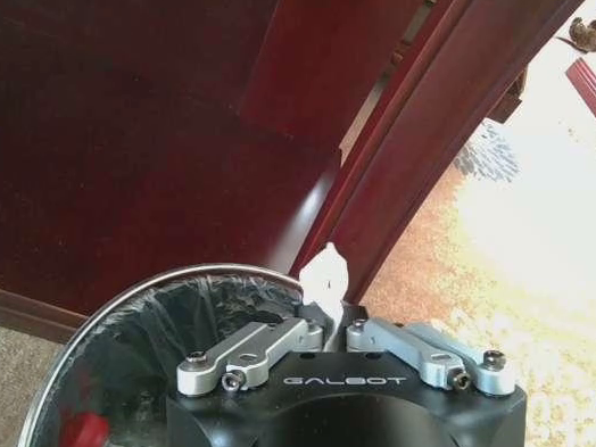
Input: Distance from camera: which is greater, the trash bin at 143,291 or the point at 257,92?
Output: Of the trash bin at 143,291 and the point at 257,92, the camera is farther from the point at 257,92.
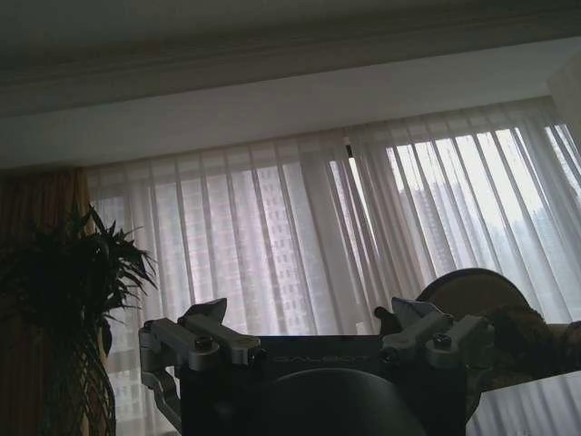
Input: Distance from camera: which is greater, the point at 379,285 or the point at 133,71?
Output: Of the point at 379,285 and the point at 133,71, the camera is farther from the point at 379,285.
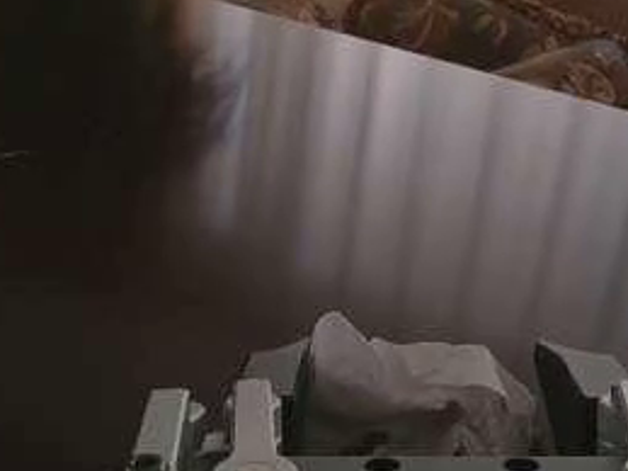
Input: Distance from camera: which is greater, the point at 318,83 or the point at 541,47?
Output: Of the point at 318,83 and the point at 541,47, the camera is farther from the point at 541,47.
